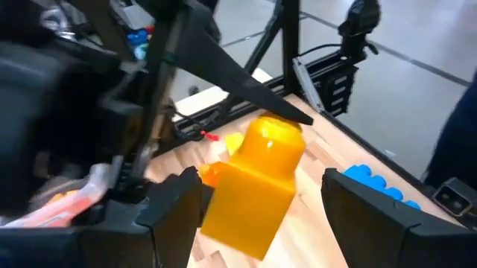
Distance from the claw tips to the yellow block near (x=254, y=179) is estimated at 0.9 cm.
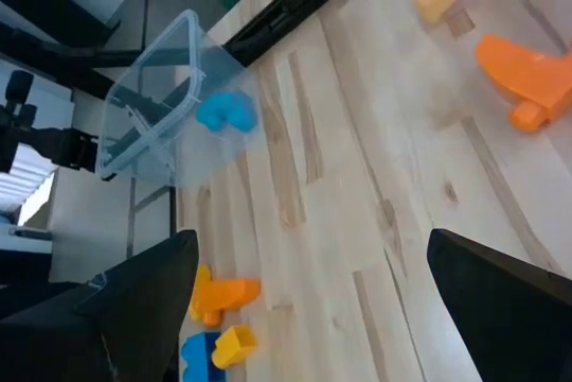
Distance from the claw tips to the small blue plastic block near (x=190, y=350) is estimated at 43.9 cm.
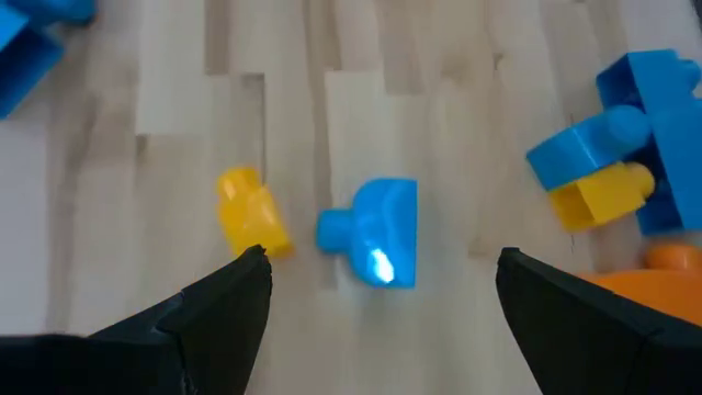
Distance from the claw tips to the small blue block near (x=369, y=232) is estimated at 9.6 cm.
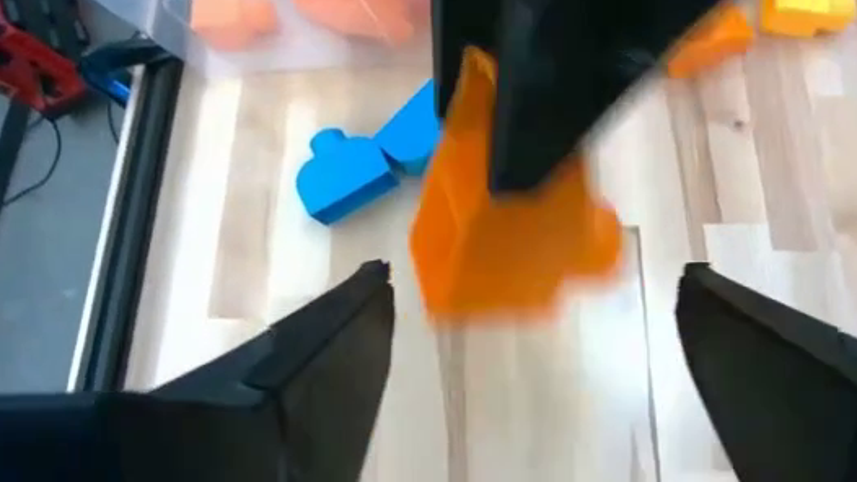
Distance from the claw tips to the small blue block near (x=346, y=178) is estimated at 27.6 cm.
